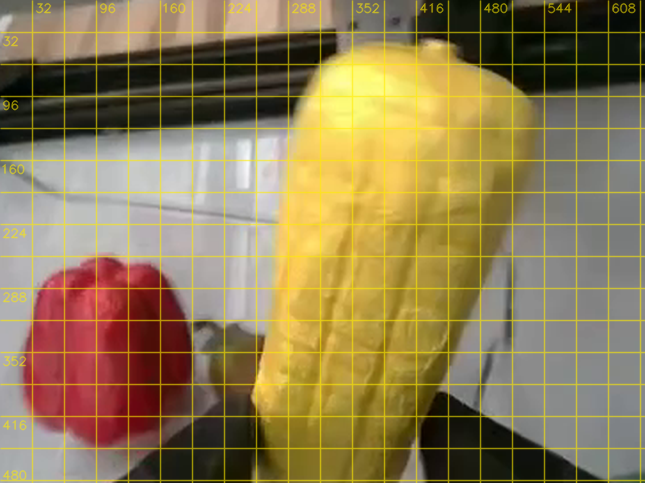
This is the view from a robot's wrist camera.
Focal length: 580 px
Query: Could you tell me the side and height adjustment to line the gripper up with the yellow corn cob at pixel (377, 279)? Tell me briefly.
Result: Move 0.3 cm to the right and 3.3 cm up.
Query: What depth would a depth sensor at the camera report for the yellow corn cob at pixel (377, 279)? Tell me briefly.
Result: Somewhere near 8.3 cm.
